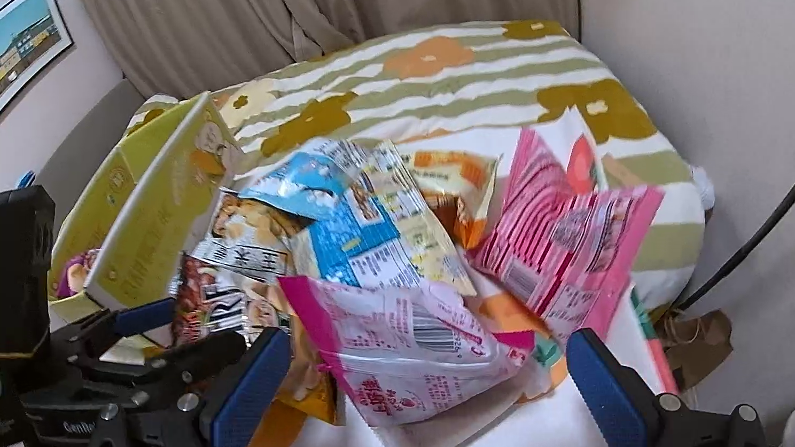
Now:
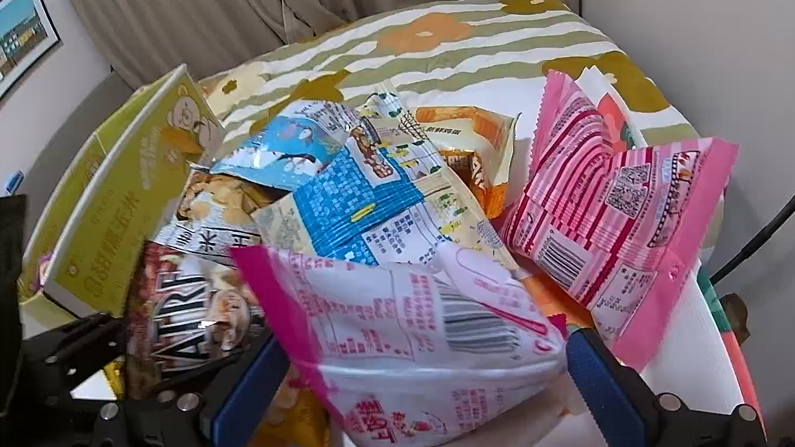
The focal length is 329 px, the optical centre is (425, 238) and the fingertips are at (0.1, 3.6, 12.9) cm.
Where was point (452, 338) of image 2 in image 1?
[418, 340]
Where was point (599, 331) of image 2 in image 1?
[554, 336]
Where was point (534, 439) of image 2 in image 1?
[497, 419]
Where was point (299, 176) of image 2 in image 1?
[320, 207]
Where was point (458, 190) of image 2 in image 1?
[432, 229]
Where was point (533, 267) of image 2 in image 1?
[500, 285]
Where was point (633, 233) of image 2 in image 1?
[572, 262]
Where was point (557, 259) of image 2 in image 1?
[517, 280]
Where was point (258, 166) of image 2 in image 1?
[283, 195]
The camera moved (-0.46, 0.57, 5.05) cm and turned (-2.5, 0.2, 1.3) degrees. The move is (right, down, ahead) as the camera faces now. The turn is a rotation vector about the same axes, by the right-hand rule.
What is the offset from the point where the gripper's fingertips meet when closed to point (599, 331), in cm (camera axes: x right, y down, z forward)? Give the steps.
In image 1: (554, 336)
Lens distortion: too large to triangulate
Estimated depth ≈ 14.0 cm
Right of the camera ≈ 8.5 cm
Down from the camera ≈ 4.5 cm
From the fingertips = (right, down, depth) - fingertips = (8.5, 4.5, 14.0) - (0.1, 3.6, 12.9) = (8.4, 0.9, 1.1) cm
Would the fingertips close on that exact spot? no
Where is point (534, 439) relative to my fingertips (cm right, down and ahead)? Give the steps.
In image 1: (497, 419)
Lens distortion: too large to triangulate
Estimated depth ≈ 12.9 cm
Right of the camera ≈ 5.2 cm
Down from the camera ≈ 9.5 cm
From the fingertips = (right, down, depth) - fingertips = (5.2, 9.5, 12.9) - (0.1, 3.6, 12.9) = (5.1, 5.9, 0.0) cm
Would the fingertips close on that exact spot? no
